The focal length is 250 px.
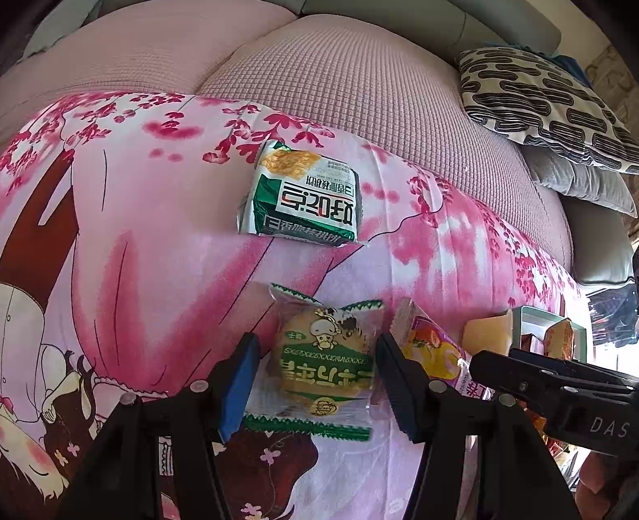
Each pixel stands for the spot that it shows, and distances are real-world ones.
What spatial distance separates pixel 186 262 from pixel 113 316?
5.2 cm

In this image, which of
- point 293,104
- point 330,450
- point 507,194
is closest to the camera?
point 330,450

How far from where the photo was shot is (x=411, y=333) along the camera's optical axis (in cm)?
12.9

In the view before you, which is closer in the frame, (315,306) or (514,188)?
(315,306)

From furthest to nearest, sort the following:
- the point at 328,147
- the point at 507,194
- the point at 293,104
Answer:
the point at 507,194 → the point at 293,104 → the point at 328,147

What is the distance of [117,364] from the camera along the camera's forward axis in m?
0.089

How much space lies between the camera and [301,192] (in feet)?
0.429

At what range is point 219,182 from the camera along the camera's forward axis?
14.4 cm

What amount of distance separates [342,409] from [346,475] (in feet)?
0.171

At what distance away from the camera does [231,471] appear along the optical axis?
9.1 cm

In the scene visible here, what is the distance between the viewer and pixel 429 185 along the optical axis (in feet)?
0.668

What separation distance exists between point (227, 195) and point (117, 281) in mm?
82

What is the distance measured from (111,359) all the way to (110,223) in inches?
3.03

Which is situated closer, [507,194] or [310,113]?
[310,113]

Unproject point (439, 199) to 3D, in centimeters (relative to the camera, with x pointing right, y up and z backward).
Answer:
(10.6, 5.5, -20.0)

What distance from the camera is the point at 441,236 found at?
0.608 feet

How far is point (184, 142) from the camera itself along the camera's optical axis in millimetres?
146

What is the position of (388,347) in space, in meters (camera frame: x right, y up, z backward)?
(0.030, -0.038, -0.102)

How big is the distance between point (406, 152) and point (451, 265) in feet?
0.401

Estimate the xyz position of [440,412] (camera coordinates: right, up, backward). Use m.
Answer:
(0.037, -0.046, -0.060)

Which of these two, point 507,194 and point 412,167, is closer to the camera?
point 412,167

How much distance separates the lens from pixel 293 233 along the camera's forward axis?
0.138 m

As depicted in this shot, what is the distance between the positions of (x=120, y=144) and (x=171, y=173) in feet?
0.197
